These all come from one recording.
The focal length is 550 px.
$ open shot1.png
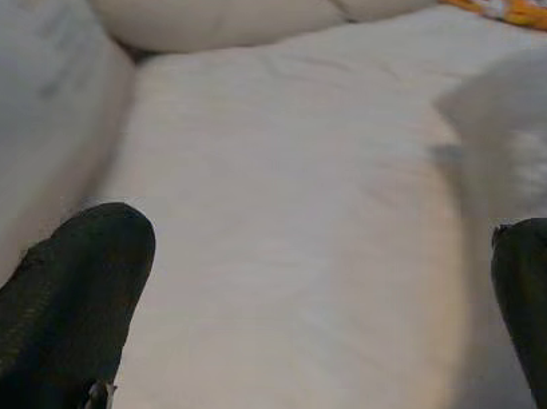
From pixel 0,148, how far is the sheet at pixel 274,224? 23.7 centimetres
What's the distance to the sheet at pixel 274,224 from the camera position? 51.1 centimetres
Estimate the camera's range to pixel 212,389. 35.0 centimetres
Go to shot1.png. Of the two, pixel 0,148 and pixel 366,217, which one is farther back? Pixel 366,217
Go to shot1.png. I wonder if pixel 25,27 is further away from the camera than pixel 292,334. Yes
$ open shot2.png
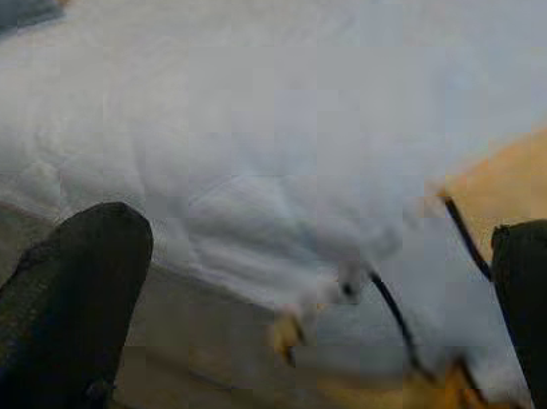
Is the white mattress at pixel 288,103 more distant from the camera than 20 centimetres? Yes
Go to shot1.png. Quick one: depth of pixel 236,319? 40.4 centimetres
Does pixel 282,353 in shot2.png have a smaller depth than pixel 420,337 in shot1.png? No
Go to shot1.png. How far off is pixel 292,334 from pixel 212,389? 6.6 centimetres
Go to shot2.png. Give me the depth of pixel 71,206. 57.5 centimetres
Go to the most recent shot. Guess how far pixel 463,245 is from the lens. 33.8 centimetres
